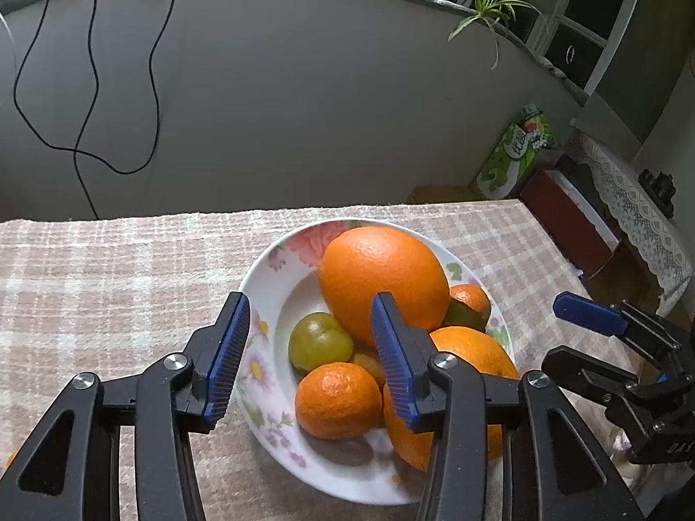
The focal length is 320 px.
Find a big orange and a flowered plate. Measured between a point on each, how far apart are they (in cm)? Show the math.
Big orange: at (383, 283), depth ≈ 14.9 cm
Flowered plate: at (259, 288), depth ≈ 16.7 cm
Difference across the image ≈ 6.2 cm
Depth difference = 16.7 - 14.9 = 1.8 cm
Straight-line distance = sqrt(difference across the image^2 + depth difference^2) = sqrt(6.2^2 + 1.8^2) = 6.5 cm
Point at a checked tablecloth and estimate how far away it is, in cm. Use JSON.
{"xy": [55, 288], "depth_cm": 15.4}
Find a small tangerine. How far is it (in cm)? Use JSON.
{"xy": [338, 401], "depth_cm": 11.7}
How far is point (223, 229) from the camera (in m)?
0.228
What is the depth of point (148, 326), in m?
0.162
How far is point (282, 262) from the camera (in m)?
0.183
